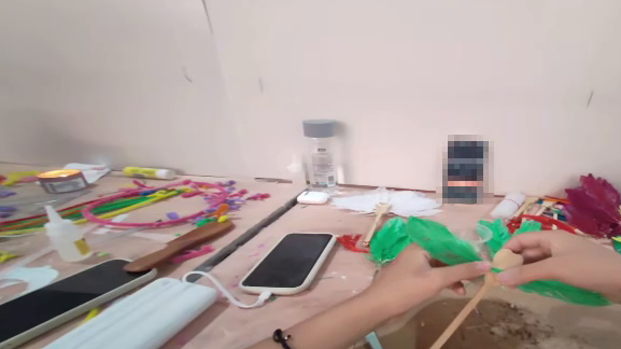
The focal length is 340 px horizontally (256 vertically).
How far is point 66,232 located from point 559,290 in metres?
0.61

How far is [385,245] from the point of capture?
0.50 meters

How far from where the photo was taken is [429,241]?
1.018 feet

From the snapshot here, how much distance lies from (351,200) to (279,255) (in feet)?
0.79

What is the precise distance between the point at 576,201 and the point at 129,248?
2.488 feet

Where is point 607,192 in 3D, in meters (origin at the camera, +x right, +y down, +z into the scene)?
(0.550, 0.041, 0.515)

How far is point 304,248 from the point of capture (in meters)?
0.51

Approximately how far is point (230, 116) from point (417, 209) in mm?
476

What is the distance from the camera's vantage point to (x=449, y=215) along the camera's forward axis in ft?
1.94

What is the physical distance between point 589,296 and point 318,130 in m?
0.57

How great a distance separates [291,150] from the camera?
82.1 centimetres

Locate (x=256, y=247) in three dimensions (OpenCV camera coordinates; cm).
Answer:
(-7.5, 14.6, 56.1)

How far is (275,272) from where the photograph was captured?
0.46 meters

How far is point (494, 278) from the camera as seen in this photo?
0.29 metres

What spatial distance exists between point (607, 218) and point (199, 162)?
2.928 feet

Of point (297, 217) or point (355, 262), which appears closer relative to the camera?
point (355, 262)

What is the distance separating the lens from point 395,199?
2.186 feet

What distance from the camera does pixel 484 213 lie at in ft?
1.90

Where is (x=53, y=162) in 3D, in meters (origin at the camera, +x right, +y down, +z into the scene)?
(-0.569, -0.030, 1.062)
